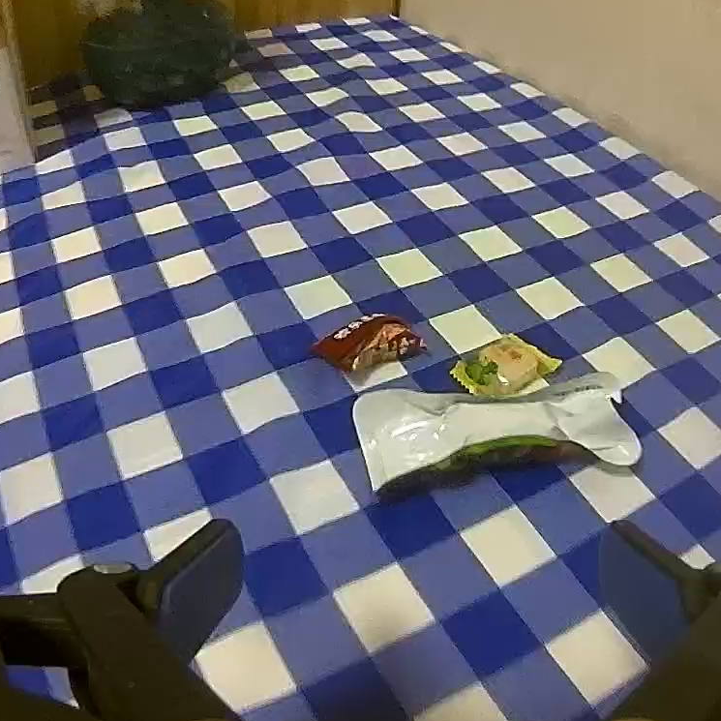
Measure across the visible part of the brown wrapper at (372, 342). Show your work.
Physical size: about 4.4 cm
Edges: (324, 361), (412, 327)
Size in pixels = sqrt((412 - 324)^2 + (361 - 327)^2) = 94 px
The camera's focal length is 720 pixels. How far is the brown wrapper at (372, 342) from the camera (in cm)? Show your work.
Depth = focal length * physical size / size in pixels = 720 * 4.4 / 94 = 33.7 cm
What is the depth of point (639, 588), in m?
0.12
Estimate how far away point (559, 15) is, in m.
0.55
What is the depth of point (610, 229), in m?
0.44
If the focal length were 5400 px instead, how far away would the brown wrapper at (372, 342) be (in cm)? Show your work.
Depth = focal length * physical size / size in pixels = 5400 * 4.4 / 94 = 252.8 cm
